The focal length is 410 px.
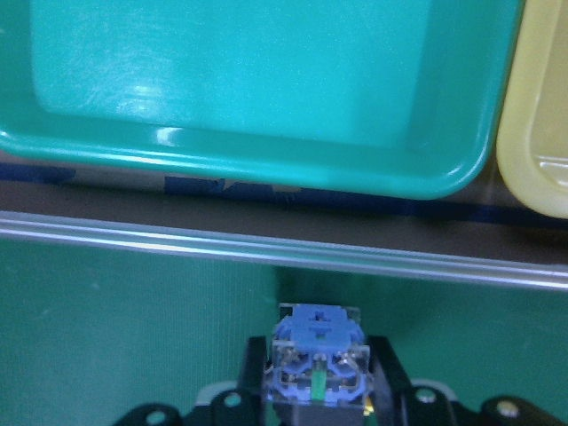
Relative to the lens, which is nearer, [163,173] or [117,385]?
[117,385]

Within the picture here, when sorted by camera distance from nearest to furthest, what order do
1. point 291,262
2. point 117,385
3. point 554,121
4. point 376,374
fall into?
point 376,374 → point 291,262 → point 117,385 → point 554,121

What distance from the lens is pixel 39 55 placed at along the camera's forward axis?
209mm

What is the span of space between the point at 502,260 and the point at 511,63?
0.086m

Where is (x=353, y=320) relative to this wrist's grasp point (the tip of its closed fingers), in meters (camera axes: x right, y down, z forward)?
(0.015, -0.016, 0.005)

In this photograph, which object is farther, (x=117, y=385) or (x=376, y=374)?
(x=117, y=385)

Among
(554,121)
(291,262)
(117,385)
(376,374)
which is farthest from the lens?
(554,121)

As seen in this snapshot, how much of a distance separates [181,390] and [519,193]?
17.8 centimetres

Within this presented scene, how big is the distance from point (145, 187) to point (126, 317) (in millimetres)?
80

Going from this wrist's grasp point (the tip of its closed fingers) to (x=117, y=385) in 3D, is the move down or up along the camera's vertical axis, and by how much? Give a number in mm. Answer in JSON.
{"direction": "down", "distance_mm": 19}

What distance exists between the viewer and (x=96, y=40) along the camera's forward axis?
0.677 feet

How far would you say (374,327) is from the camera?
17.1 cm

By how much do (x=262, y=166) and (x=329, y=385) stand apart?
10.4 centimetres

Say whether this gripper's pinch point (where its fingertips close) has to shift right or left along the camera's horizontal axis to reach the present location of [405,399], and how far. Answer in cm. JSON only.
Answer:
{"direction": "right", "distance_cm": 2.0}

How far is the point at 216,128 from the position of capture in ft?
0.708

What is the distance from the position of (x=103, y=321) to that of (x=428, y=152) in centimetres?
17.2

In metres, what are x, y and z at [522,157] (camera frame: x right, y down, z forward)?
(0.105, -0.024, 0.185)

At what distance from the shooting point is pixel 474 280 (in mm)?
160

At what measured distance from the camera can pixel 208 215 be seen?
0.206 meters

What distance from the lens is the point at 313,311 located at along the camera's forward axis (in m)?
0.159

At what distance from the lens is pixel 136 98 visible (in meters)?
0.213

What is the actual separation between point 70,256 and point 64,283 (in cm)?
1.3

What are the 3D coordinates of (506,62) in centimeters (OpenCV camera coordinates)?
(9.5, -6.5, 18.0)

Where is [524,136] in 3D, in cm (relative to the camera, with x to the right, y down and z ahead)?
(10.5, -3.3, 18.3)

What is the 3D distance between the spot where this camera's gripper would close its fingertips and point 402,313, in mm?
41

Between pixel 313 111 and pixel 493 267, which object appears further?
pixel 313 111

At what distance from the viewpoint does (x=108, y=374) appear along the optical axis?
18.3 centimetres
